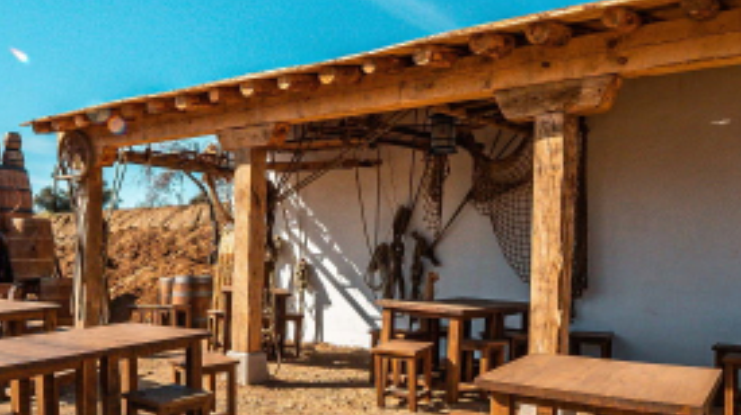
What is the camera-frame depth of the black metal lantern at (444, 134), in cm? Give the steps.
Edges: (443, 113), (443, 155)
Real size across the line of sight ≈ 36.3 cm
Size in pixels = 155 - 113 = 42 px
Focal length ≈ 720 px
Depth = focal length · real size / size in pixels = 720 · 36.3 / 42 = 622.3 cm
